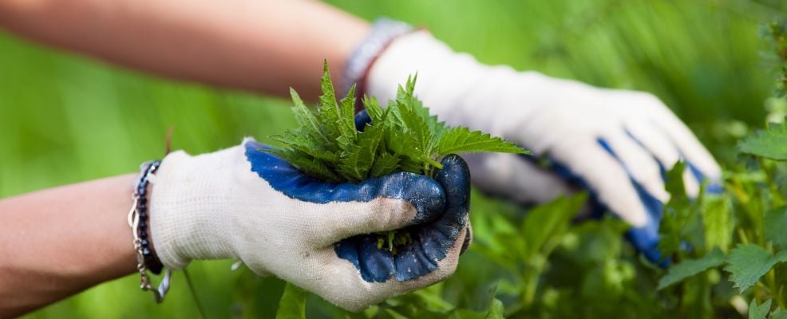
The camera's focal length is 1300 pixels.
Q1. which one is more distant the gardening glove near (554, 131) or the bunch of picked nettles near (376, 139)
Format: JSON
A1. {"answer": "gardening glove"}

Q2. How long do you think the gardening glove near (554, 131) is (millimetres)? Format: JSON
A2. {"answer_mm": 242}

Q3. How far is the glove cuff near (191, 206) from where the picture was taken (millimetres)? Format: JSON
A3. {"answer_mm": 690}

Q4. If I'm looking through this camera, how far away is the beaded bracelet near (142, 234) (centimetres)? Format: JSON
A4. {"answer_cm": 70.2}

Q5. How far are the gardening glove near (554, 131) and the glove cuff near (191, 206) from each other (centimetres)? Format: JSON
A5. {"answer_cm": 26.9}

